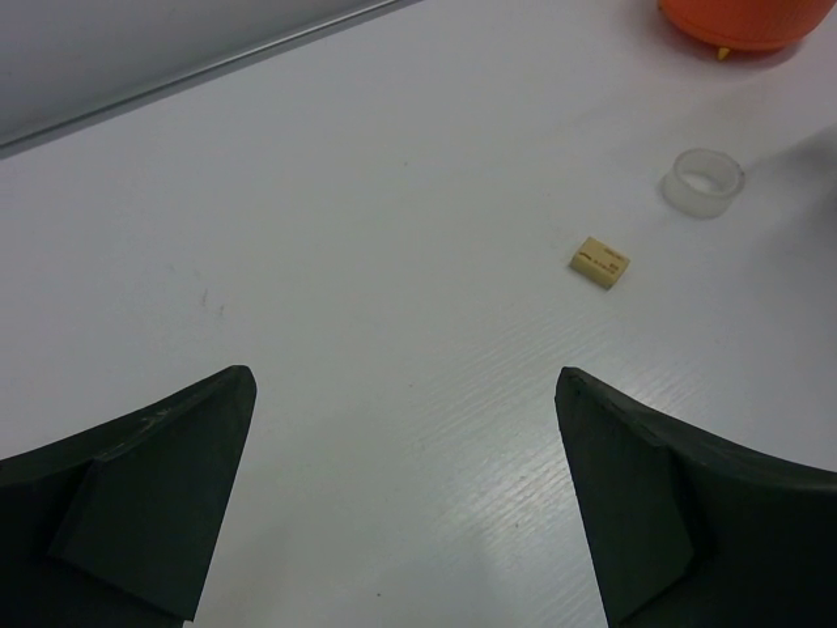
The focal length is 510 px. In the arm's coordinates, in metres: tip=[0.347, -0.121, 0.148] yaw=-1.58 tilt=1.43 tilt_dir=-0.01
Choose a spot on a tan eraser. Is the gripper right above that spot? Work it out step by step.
Tan eraser: pixel (597, 261)
Where the gripper would land: (420, 492)
Offset right in the image ≈ 0.119 m
Offset up in the image ≈ 0.144 m
Image right, in the arm's axes = (cos(yaw), sin(yaw)) = (cos(-1.58), sin(-1.58)) = (-0.009, -1.000)
Image up, in the arm's axes = (-sin(yaw), cos(yaw)) = (1.000, -0.009)
Move = offset right * image right + offset up * image up = 0.119 * (-0.009, -1.000) + 0.144 * (1.000, -0.009) = (0.143, -0.120) m
Goal = tip + move = (0.347, -0.121) + (0.143, -0.120) = (0.490, -0.241) m
Length of the move = sqrt(0.143^2 + (-0.120)^2) = 0.187 m
Lined up (within 0.02 m)? 0.187 >= 0.02, so no
